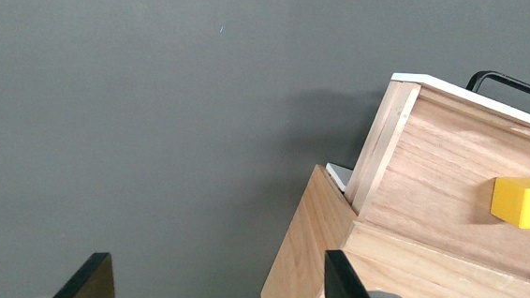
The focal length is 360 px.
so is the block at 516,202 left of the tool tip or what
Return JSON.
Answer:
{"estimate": false}
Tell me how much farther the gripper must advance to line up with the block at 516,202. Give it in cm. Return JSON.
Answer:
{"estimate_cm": 26.9}
